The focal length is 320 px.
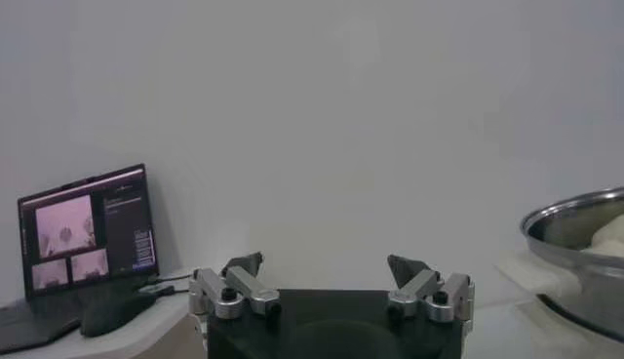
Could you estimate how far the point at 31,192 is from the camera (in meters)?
0.79

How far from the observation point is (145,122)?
0.73 metres

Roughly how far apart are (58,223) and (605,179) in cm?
112.9

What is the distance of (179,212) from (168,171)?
0.316 ft

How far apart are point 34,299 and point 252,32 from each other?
2.523 ft

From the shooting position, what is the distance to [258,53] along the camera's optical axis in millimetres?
675

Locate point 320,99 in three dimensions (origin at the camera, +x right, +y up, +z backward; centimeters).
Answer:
(1.4, 16.8, -65.9)

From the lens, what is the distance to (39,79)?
0.77 meters

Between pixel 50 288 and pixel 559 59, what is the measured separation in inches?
45.37

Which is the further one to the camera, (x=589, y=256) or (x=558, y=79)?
(x=558, y=79)

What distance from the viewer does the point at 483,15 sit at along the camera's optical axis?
593 mm

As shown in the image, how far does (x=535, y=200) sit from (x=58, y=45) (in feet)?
3.58

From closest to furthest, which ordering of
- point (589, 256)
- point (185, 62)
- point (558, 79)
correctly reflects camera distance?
point (589, 256) → point (558, 79) → point (185, 62)

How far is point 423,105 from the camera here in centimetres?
62.4

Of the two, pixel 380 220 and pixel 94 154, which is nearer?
pixel 380 220

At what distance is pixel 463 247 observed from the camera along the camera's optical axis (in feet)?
2.06

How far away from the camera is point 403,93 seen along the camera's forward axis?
0.63 metres

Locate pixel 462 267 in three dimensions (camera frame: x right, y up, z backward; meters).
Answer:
(0.295, -0.171, -0.630)

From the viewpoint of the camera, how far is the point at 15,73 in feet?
2.54

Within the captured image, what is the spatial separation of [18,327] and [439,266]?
0.75 m

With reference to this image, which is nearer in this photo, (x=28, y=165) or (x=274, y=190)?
(x=274, y=190)

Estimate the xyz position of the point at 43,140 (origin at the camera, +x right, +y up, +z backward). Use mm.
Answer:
(-656, 97, -771)

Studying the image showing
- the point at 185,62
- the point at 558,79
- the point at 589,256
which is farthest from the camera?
the point at 185,62
